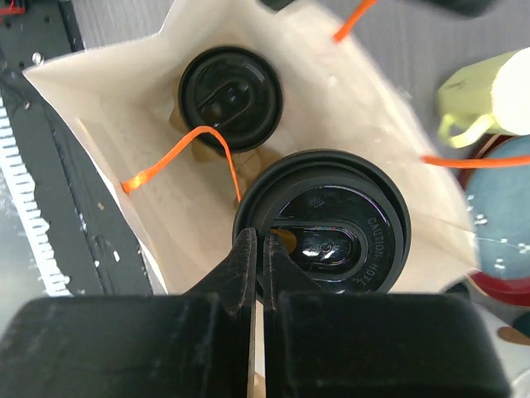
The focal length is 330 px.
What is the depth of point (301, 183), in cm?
14.0
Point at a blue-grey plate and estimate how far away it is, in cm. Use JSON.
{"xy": [498, 192], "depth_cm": 44.5}
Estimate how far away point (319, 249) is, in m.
0.149
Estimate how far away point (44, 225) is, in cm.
39.7
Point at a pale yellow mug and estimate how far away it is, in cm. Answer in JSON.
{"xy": [484, 99], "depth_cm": 32.3}
